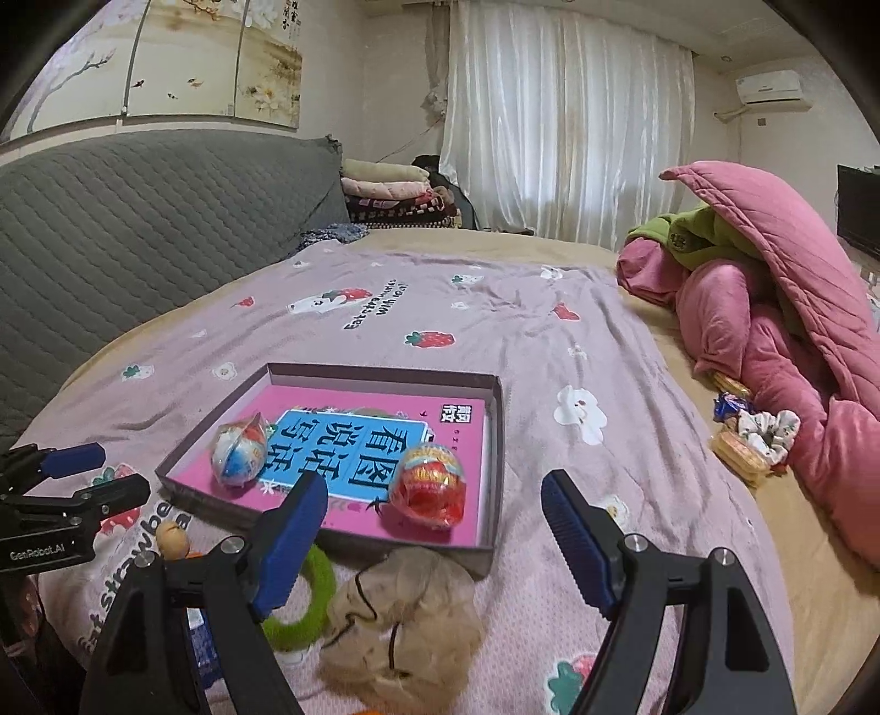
If the pink book were picked up and set down at the white wrapped egg toy at (240, 453), it would have traveled across the image to the left.
Which way the beige scrunchie moves to reach the white wrapped egg toy at (240, 453), left or right in the image: left.
Going from the walnut at (172, 540) to the pink book at (456, 423) in camera left/right, up/down and forward/back terms: 229 millimetres to the right, 83 millimetres up and 163 millimetres forward.
toward the red wrapped egg toy at (431, 484), the camera-relative depth direction for the pink book: closer
The white wrapped egg toy at (240, 453) lies, in relation to the red wrapped egg toy at (431, 484), on the left side of it in the image.
Camera depth of the beige scrunchie relative to the red wrapped egg toy at (431, 484): closer.
the beige scrunchie is the destination; in depth from the camera, the white wrapped egg toy at (240, 453) goes closer
For the beige scrunchie versus the white wrapped egg toy at (240, 453) in the camera frame, the vertical direction is down.
